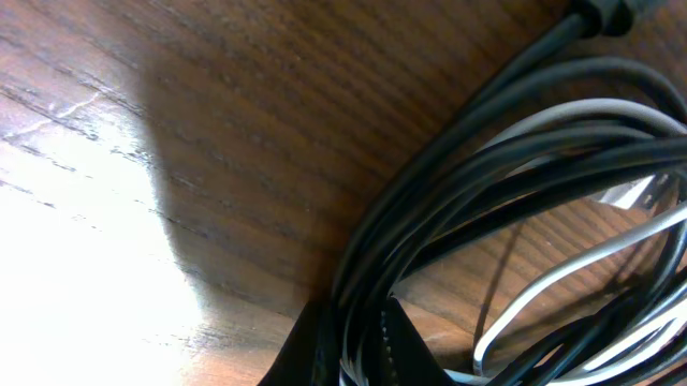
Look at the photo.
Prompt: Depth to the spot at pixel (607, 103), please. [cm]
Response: 8cm.

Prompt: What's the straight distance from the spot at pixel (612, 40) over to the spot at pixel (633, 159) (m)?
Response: That's roughly 0.03m.

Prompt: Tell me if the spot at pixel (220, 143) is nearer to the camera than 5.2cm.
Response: no

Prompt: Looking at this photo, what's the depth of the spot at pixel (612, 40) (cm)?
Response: It's roughly 8cm from the lens.

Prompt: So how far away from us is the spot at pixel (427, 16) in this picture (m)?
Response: Close to 0.07m.

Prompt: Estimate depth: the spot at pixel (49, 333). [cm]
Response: It's about 8cm away.

